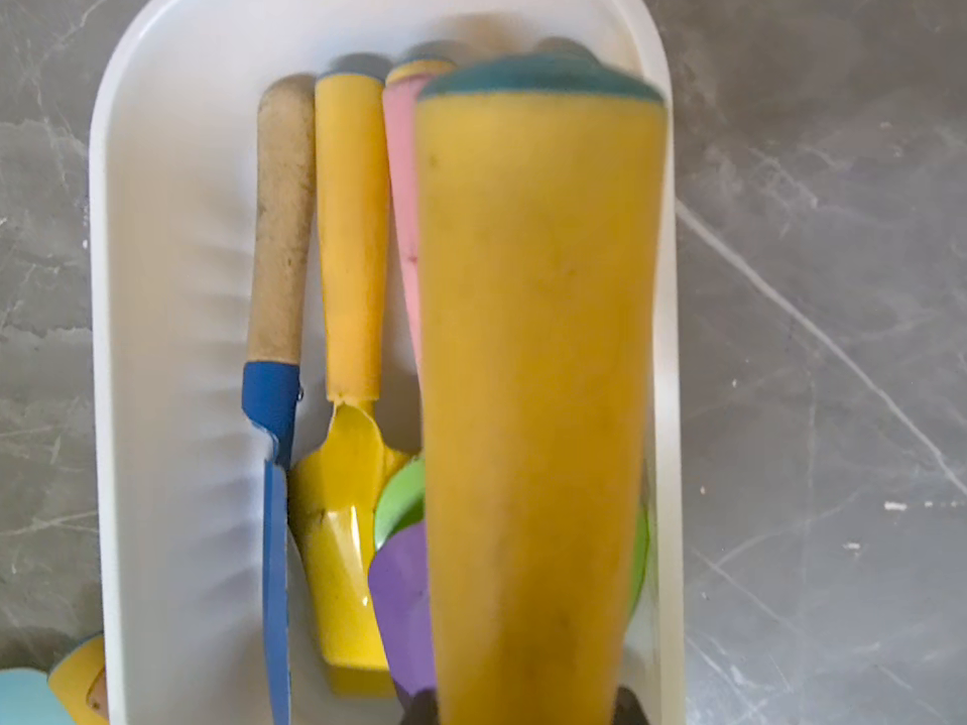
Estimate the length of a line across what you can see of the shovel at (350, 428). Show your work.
Real size ~ 19.9 cm
Endpoints: (335, 690), (372, 76)
Size in pixels = sqrt((372 - 335)**2 + (690 - 76)**2) = 615 px
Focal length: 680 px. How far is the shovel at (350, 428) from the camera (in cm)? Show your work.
Distance from the camera = focal length * real size / size in pixels = 680 * 19.9 / 615 = 22.0 cm
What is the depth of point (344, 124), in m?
0.223
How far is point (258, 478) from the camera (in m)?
0.247
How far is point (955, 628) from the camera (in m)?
0.210
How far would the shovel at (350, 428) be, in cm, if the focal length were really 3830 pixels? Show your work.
Distance from the camera = focal length * real size / size in pixels = 3830 * 19.9 / 615 = 123.9 cm
